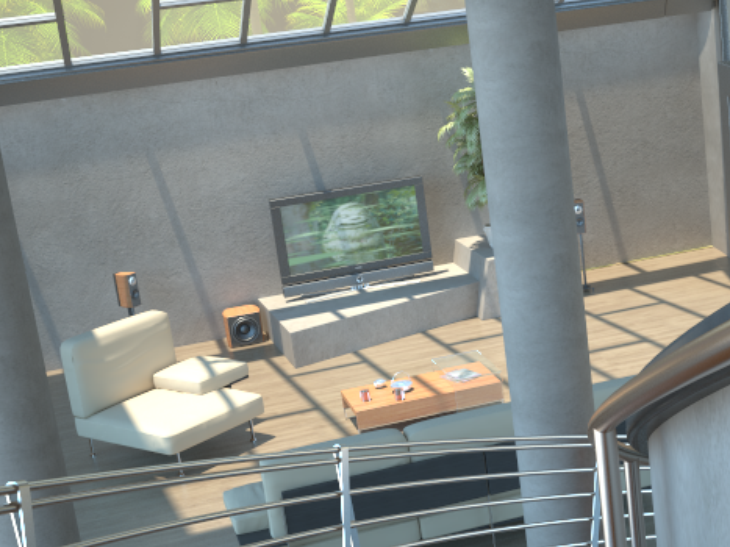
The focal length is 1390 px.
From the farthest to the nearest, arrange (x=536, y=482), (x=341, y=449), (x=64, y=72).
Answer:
(x=64, y=72)
(x=536, y=482)
(x=341, y=449)

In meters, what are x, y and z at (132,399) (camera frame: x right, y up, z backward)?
(-1.86, -1.02, -11.46)

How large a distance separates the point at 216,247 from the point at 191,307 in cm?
66

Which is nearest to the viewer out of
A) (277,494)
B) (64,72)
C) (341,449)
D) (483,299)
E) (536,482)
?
(341,449)

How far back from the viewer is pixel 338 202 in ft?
46.2

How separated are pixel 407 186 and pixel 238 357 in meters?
2.42

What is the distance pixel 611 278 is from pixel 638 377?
43.3 feet

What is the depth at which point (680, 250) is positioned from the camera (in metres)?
15.5

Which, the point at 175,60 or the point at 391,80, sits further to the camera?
the point at 391,80

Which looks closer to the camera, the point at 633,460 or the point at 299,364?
the point at 633,460

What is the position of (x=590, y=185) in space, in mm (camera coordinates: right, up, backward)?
(2466, 972, -15066)

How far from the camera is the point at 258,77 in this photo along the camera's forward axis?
14077 mm

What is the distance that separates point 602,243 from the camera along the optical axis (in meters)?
15.2

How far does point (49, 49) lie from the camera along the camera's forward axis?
12.1 metres

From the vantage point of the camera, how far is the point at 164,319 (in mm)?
11739

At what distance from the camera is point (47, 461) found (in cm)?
575

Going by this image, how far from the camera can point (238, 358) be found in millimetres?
13726

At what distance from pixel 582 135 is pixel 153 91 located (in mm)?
4523

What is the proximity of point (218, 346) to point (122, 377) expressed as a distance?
288 cm

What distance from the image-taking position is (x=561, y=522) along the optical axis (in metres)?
5.95

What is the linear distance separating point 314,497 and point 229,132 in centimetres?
994

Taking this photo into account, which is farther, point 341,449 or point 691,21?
point 691,21

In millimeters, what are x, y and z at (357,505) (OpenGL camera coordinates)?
(-43, -1380, -8277)
